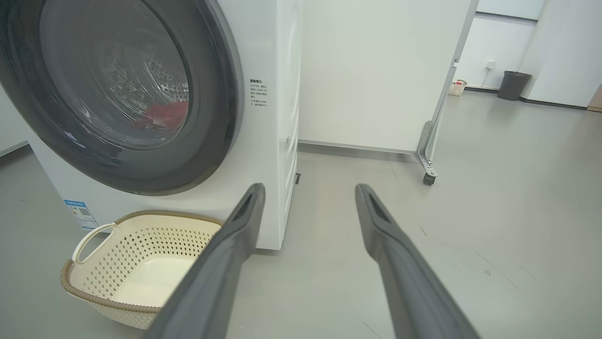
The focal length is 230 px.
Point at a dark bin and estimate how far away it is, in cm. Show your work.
Position in the image: (513, 84)
Opposite edges: (509, 100), (518, 72)
Apparent size = √((518 - 509)² + (100 - 72)²) = 29 px
Actual size ≈ 27.4 cm
Depth = focal length × actual size / apparent size = 230 × 27.4 / 29 = 217.3 cm
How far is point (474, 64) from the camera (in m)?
2.445
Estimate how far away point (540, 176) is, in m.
1.112
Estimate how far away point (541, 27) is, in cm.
206.7
